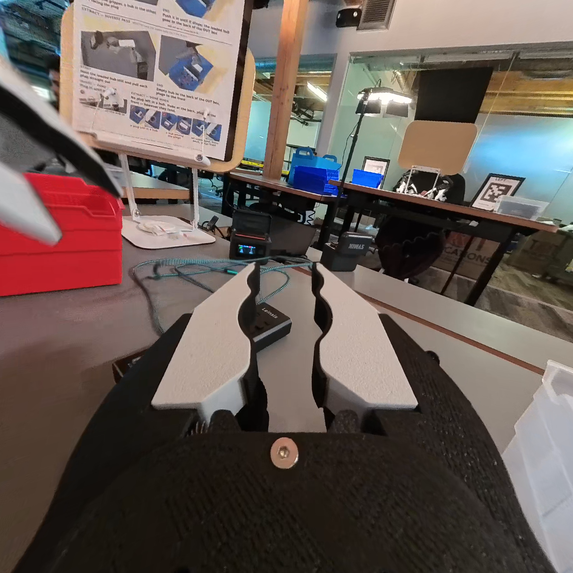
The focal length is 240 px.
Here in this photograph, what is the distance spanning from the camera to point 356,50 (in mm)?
3170

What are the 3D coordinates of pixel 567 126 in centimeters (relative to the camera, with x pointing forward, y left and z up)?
(243.3, -284.3, 162.0)

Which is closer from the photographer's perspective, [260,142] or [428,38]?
[428,38]

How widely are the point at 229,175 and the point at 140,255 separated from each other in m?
1.931

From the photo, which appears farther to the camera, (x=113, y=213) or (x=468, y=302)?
(x=468, y=302)

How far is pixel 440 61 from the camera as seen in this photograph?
2.858m

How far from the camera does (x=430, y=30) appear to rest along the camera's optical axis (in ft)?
8.990

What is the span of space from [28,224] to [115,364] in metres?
0.115

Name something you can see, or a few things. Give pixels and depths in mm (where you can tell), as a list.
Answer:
- cables [217,267]
- clear plastic container [542,465]
- red bin [77,241]: 267 mm
- instruction sheet [155,77]: 441 mm
- screen [248,245]: 450 mm

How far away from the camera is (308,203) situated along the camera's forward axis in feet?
6.098

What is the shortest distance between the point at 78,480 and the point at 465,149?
5.546 ft

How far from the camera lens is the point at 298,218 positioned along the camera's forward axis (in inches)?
103.55

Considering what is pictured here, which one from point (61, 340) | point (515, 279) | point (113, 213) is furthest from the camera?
point (515, 279)

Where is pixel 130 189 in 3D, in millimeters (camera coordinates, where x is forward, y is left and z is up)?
(531, 344, 215)

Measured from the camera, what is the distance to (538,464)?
13.1cm

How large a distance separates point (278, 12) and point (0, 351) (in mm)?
5227

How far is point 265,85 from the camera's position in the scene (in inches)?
180.22

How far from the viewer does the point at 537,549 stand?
0.135ft
